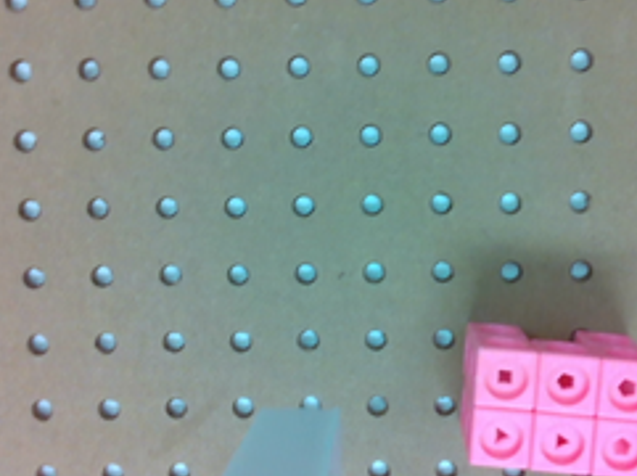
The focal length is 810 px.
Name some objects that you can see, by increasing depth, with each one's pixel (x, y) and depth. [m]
- pink toy block: [500, 363]; 0.253 m
- pink toy block: [569, 374]; 0.255 m
- pink toy block: [561, 442]; 0.256 m
- pink toy block: [495, 437]; 0.256 m

